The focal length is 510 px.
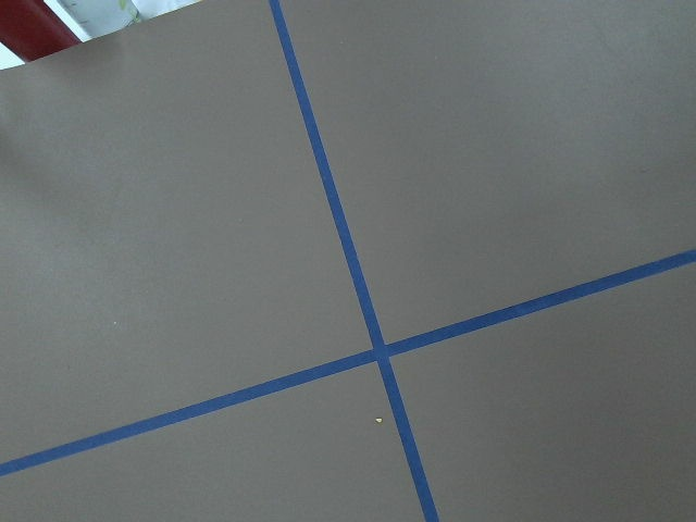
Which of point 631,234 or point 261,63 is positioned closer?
point 631,234

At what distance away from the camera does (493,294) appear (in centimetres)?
42.0

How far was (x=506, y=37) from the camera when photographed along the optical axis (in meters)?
0.48

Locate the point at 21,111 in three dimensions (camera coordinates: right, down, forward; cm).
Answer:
(-34.1, -15.9, 52.5)

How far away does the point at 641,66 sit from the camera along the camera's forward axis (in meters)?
0.45

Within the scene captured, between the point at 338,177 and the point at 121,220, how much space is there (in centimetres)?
21.1

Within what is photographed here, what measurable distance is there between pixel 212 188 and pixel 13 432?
278 millimetres

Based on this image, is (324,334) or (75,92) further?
(75,92)

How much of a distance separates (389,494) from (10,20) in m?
0.59

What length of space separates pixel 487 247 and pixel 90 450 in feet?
1.25

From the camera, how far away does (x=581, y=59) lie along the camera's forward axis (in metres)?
0.46

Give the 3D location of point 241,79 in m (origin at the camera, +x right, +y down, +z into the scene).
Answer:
(-0.105, -0.182, 0.501)

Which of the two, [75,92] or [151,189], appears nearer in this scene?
[151,189]

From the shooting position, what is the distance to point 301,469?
406mm

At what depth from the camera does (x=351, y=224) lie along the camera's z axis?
17.76 inches

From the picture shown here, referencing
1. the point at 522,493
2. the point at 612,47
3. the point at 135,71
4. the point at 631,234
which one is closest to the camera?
the point at 522,493

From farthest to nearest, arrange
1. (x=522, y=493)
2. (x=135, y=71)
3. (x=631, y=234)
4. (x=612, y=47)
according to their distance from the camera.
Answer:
(x=135, y=71), (x=612, y=47), (x=631, y=234), (x=522, y=493)

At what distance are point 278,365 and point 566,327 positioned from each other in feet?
0.78

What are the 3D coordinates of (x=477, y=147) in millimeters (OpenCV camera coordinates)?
(116, -105, 454)

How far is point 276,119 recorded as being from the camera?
0.49m

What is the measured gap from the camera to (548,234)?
1.398ft

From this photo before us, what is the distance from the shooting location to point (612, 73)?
45.5 centimetres

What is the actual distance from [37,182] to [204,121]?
0.18 metres
